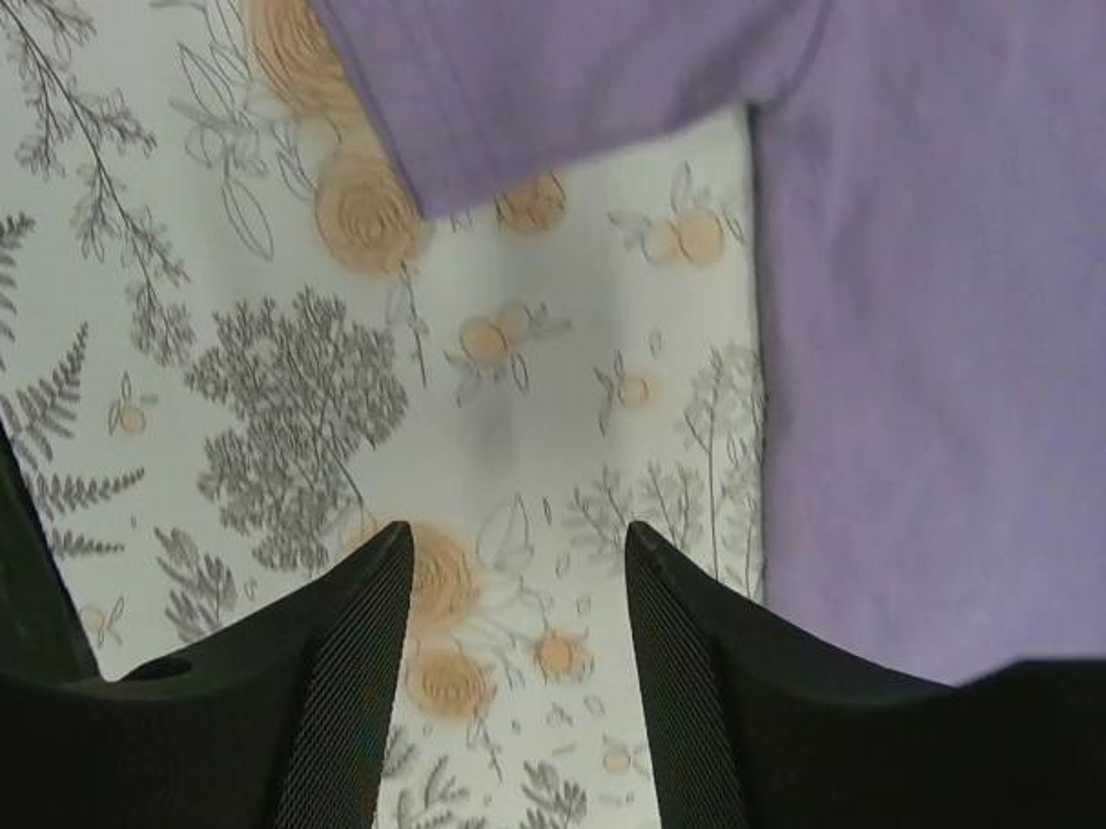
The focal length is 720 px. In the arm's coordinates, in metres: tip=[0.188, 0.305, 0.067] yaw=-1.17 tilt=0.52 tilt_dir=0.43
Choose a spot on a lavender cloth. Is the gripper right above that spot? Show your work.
Lavender cloth: pixel (930, 132)
Where the gripper would land: (522, 447)
Gap right in the image: about 0.095 m
Gap up in the image: about 0.081 m
Image right, in the arm's axes = (cos(yaw), sin(yaw)) = (cos(-1.17), sin(-1.17)) = (0.390, -0.921)
Image up, in the arm's axes = (-sin(yaw), cos(yaw)) = (0.921, 0.390)
Move = gap right * image right + gap up * image up = 0.095 * (0.390, -0.921) + 0.081 * (0.921, 0.390) = (0.112, -0.056) m
Target = tip + move = (0.188, 0.305) + (0.112, -0.056) = (0.300, 0.249) m
Distance to move = sqrt(0.112^2 + (-0.056)^2) = 0.125 m
Lined up (within 0.02 m)? 0.125 >= 0.02, so no
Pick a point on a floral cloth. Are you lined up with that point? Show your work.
Floral cloth: pixel (250, 365)
Where the gripper would land: (522, 447)
Gap right in the image: about -0.074 m
Gap up in the image: about 0.024 m
Image right, in the arm's axes = (cos(yaw), sin(yaw)) = (cos(-1.17), sin(-1.17)) = (0.390, -0.921)
Image up, in the arm's axes = (-sin(yaw), cos(yaw)) = (0.921, 0.390)
Move = gap right * image right + gap up * image up = -0.074 * (0.390, -0.921) + 0.024 * (0.921, 0.390) = (-0.007, 0.078) m
Target = tip + move = (0.188, 0.305) + (-0.007, 0.078) = (0.181, 0.383) m
Distance to move = sqrt((-0.007)^2 + 0.078^2) = 0.078 m
Lined up (within 0.02 m)? 0.078 >= 0.02, so no
